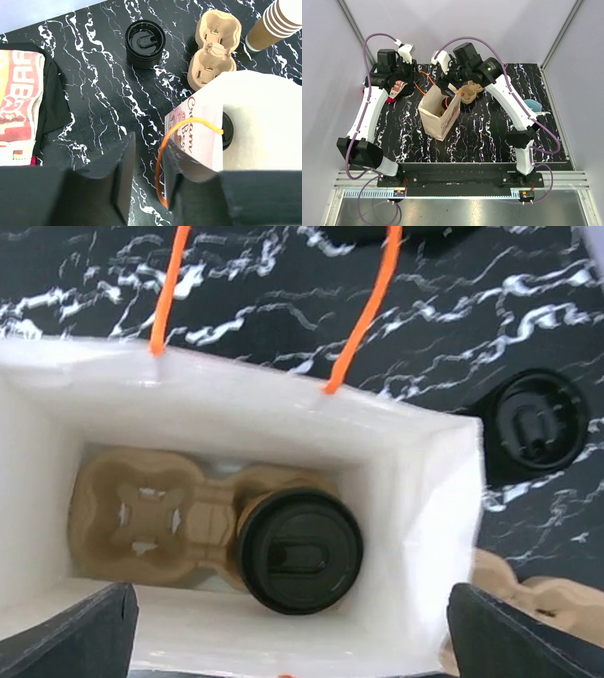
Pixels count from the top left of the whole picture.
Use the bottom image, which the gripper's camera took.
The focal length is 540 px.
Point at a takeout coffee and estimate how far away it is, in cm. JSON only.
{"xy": [299, 551], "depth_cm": 36.0}
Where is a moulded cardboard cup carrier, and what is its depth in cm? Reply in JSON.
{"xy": [148, 524], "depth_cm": 46.1}
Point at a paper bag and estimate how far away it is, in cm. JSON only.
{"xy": [4, 462], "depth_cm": 24.6}
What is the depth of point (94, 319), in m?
0.468
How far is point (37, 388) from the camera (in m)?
0.245
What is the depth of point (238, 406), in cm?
27.6
